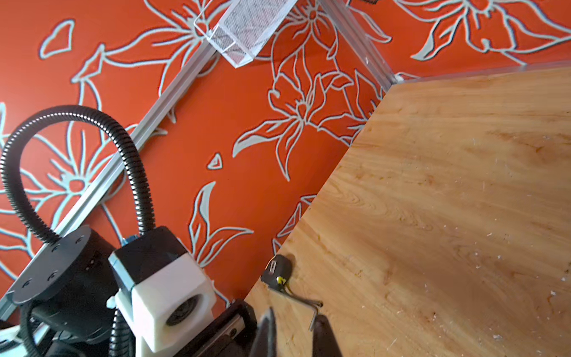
the point at (234, 350) further from lens than the point at (458, 122)
Answer: No
How far is the point at (196, 21) away from the point at (458, 122) in centimeters? Digits only.
Answer: 58.9
Which one is more distant from the lens: the point at (363, 298) or the point at (196, 21)?
Answer: point at (196, 21)
